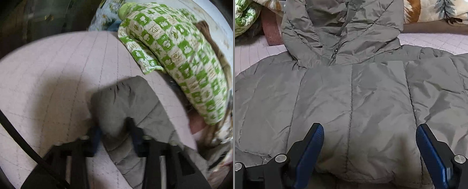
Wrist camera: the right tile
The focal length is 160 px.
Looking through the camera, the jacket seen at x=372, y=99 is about 18.6 centimetres away.
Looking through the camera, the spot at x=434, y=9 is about 32.2 centimetres away.
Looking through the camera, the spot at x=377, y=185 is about 13.6 centimetres away.
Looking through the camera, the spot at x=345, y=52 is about 28.7 centimetres away.
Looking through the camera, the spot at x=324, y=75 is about 23.4 centimetres away.
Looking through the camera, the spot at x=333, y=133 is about 16.2 centimetres away.
